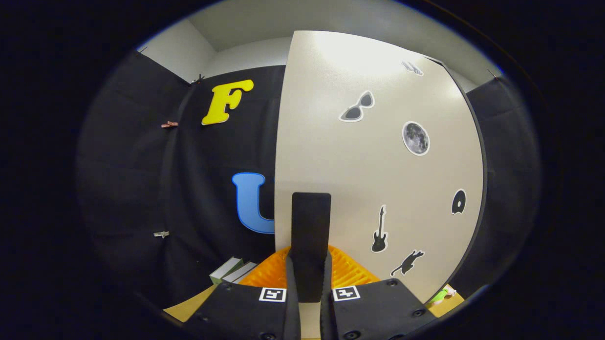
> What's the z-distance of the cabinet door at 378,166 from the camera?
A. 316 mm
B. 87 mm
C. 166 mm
C.
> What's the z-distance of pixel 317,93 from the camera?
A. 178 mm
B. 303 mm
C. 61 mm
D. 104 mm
A.
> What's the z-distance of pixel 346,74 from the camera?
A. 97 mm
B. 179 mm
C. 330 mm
B.
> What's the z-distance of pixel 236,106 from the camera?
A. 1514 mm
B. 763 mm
B.
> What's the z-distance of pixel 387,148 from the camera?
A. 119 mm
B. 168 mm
B.
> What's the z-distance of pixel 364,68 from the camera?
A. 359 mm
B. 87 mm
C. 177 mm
C.
